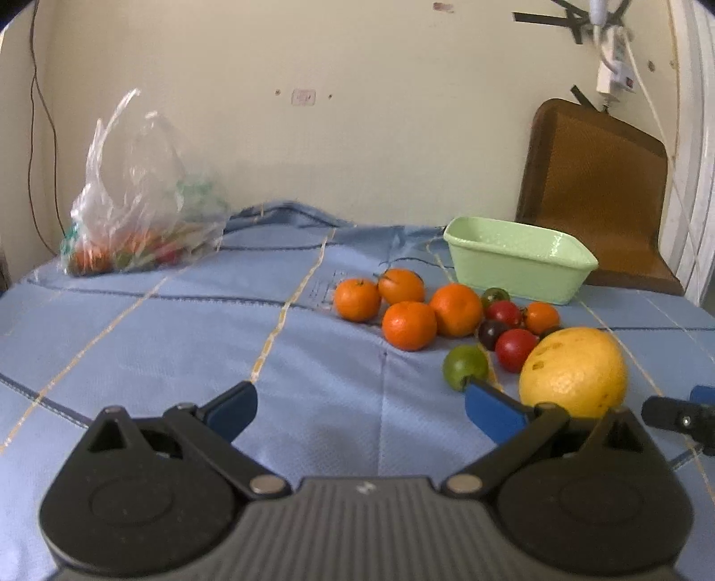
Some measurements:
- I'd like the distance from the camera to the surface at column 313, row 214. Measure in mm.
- 479 mm
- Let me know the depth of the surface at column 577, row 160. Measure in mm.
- 419 mm
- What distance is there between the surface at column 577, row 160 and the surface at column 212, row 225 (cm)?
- 57 cm
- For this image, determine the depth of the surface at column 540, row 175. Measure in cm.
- 44 cm
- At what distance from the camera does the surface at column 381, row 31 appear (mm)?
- 354 mm
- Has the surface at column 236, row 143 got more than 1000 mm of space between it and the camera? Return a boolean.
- false
